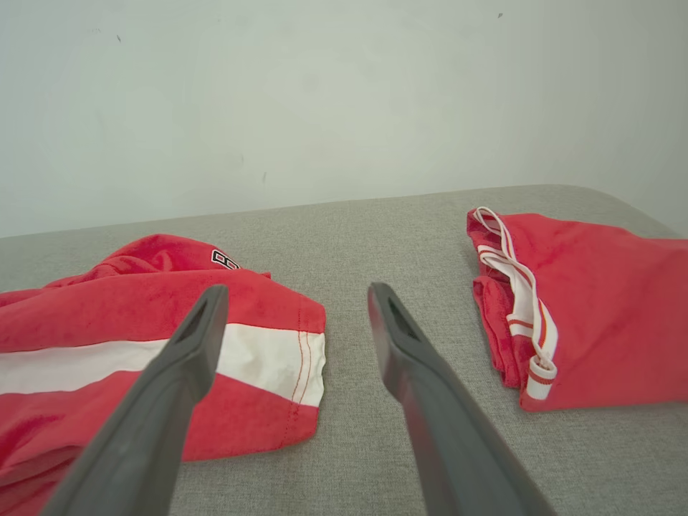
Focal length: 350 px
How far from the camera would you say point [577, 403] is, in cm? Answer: Approx. 19.5 cm
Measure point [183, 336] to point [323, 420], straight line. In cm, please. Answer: Approx. 14.3 cm
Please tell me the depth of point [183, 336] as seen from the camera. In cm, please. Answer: Approx. 8.4 cm
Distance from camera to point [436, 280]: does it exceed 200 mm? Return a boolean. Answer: True
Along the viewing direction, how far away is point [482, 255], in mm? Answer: Approx. 281 mm
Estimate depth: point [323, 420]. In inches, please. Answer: Approx. 7.9 in
